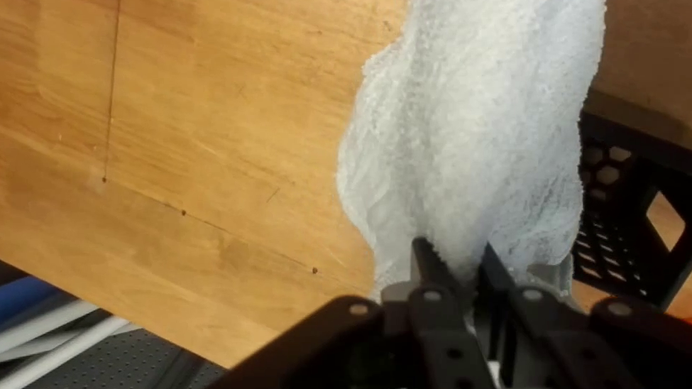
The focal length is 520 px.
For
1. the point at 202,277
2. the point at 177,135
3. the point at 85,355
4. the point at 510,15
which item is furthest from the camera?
the point at 85,355

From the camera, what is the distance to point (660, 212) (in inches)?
14.23

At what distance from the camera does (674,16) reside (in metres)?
0.324

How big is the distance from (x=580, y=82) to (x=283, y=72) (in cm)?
28.9

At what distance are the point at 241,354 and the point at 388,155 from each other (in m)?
0.407

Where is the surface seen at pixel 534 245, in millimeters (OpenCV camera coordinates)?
(60, 16, 164)

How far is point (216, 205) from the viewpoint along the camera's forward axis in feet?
1.559

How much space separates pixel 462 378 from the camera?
9.0 cm

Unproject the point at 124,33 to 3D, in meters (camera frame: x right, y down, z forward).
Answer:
(-0.187, -0.136, 0.448)

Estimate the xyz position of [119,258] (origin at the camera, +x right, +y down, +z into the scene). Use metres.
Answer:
(-0.228, 0.064, 0.530)

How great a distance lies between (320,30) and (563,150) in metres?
0.272

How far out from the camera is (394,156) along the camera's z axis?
17.0 centimetres

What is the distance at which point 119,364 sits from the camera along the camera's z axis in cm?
103.8

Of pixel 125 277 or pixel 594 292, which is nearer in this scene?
pixel 594 292

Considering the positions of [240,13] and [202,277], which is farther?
[202,277]

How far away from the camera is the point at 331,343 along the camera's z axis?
106mm

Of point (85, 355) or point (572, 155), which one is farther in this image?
point (85, 355)

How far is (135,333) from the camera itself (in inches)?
43.39

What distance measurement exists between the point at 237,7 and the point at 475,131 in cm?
32.2

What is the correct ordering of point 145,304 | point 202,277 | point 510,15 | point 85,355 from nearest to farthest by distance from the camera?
1. point 510,15
2. point 202,277
3. point 145,304
4. point 85,355

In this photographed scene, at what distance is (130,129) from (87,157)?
0.203 feet

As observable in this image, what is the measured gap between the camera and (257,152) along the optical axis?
0.445 meters

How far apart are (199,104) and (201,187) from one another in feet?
0.247
